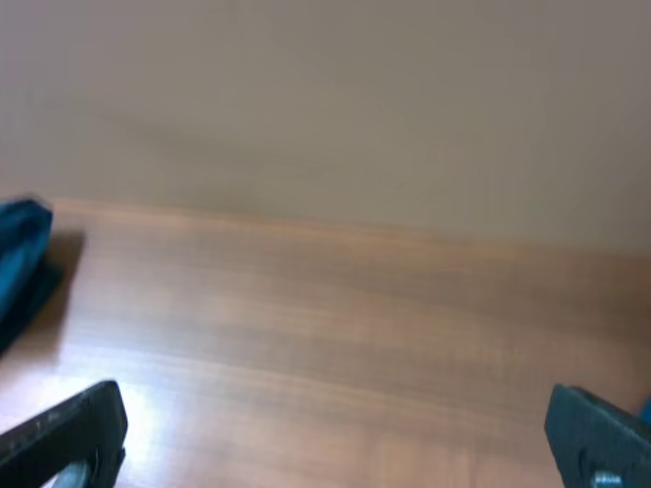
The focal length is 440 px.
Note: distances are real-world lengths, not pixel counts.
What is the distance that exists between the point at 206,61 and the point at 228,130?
0.093 meters

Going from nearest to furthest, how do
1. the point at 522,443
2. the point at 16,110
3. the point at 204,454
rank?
the point at 522,443 → the point at 204,454 → the point at 16,110

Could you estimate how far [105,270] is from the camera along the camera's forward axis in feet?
2.121

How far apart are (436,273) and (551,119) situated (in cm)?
23.4

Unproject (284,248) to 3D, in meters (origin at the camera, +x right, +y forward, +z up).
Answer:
(-0.058, 0.637, -0.007)

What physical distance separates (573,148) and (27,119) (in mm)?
694

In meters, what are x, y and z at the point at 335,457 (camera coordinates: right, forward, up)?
(0.011, 0.446, -0.217)

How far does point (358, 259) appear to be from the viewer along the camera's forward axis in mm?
609

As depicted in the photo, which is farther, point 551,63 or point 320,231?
point 320,231

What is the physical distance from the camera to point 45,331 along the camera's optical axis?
588mm

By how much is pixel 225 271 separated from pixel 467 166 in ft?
1.148

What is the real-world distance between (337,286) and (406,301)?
9.3 centimetres

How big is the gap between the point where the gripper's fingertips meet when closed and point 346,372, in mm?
425

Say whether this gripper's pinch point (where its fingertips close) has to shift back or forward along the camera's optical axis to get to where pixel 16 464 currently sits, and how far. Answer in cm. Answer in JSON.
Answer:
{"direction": "back", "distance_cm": 3.0}

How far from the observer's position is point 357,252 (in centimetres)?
61.7

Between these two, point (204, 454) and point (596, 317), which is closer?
point (204, 454)

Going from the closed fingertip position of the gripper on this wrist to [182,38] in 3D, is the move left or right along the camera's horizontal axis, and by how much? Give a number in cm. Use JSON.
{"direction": "left", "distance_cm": 15.1}

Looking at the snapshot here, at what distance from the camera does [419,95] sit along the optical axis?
1.474 ft

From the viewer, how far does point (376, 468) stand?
0.435 m

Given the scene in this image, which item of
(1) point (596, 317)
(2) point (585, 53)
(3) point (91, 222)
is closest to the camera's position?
(2) point (585, 53)

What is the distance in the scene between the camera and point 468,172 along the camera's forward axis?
0.517 meters

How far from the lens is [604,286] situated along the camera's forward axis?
1.765 feet

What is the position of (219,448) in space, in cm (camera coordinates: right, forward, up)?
(-11.1, 46.5, -21.4)

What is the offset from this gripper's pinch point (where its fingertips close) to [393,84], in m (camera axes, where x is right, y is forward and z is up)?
(0.066, 0.351, 0.198)

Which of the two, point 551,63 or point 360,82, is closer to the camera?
point 551,63

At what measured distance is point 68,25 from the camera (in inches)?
18.59

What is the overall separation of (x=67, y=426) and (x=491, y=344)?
0.499m
